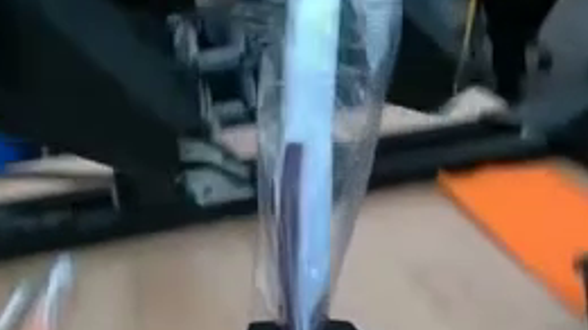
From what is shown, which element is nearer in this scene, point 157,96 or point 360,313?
point 157,96

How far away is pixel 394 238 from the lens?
22.07 inches

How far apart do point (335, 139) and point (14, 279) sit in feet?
1.540

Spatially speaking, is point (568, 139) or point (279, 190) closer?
point (279, 190)

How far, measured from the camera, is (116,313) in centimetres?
48.4

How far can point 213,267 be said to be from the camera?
53.0cm

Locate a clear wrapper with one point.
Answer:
(299,87)

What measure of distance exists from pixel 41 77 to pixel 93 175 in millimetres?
536

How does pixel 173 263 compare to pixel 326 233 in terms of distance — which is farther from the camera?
pixel 173 263

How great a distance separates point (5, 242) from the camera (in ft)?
1.778

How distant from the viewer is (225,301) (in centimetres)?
49.1

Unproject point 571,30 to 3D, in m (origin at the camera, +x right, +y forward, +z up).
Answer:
(1.318, 3.710, 0.637)

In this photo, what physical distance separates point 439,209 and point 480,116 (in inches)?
6.25

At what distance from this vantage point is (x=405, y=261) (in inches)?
20.91

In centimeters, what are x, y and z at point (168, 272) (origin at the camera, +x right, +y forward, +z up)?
(-9.3, 52.9, -7.9)

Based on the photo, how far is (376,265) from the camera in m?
0.526

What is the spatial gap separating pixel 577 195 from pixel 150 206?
0.340 metres

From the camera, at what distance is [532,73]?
327.3cm
